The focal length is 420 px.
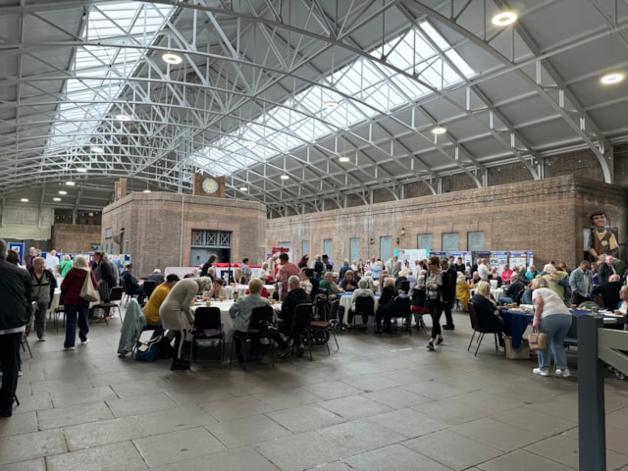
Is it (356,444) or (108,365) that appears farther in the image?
(108,365)

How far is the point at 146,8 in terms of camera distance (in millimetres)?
13109

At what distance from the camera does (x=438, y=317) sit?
6926 mm

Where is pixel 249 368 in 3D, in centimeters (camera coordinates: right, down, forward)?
(-86, 178, 564)

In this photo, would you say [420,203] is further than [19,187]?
No

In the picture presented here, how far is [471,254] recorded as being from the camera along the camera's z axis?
17.6 meters

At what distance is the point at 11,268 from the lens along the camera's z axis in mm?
3822

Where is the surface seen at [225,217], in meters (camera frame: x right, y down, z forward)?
(-4.23, -0.86, 20.08)

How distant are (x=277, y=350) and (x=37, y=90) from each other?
17048 millimetres

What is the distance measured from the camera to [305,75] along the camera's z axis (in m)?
18.7

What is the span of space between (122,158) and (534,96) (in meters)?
31.2

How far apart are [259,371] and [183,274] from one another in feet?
35.2

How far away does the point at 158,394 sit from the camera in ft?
14.8

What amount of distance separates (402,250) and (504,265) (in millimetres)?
4911

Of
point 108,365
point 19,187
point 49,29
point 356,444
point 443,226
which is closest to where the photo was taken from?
point 356,444

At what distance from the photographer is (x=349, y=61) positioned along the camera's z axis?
1681 centimetres

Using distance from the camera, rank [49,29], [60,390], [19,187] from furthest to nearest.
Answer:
[19,187] → [49,29] → [60,390]

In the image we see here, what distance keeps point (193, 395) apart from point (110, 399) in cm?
83

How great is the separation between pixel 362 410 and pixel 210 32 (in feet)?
48.9

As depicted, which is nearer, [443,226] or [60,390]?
[60,390]

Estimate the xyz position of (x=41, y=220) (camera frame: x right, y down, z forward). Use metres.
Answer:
(-25.11, -1.40, 38.91)

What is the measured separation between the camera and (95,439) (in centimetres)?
340

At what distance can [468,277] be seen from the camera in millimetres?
16297
